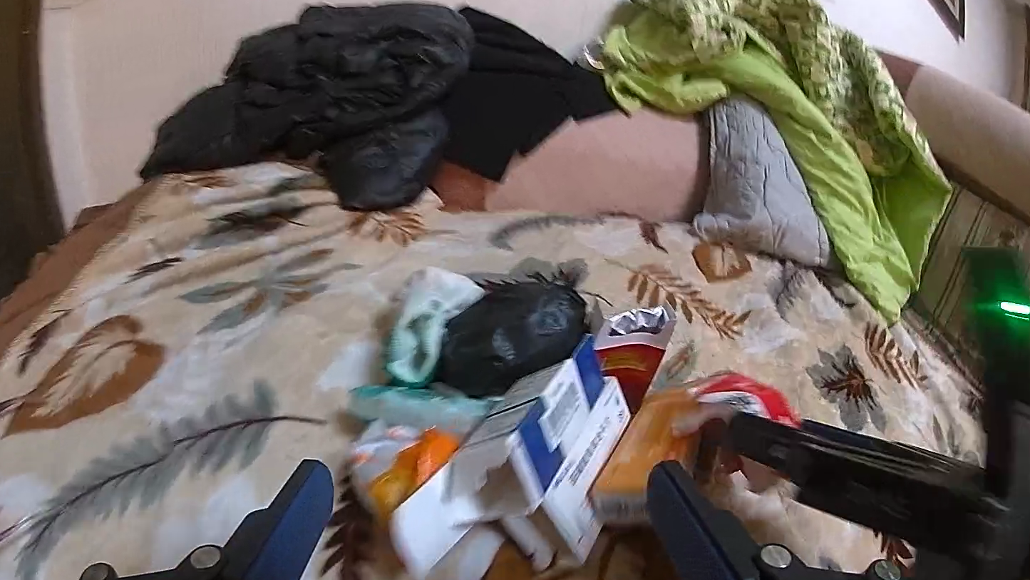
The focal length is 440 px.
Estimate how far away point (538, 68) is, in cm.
61.3
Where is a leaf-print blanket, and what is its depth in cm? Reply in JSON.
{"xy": [198, 360], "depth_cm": 27.9}
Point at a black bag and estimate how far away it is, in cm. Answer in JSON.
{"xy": [522, 328], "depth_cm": 25.5}
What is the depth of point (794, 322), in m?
0.462
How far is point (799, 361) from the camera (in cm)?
37.1
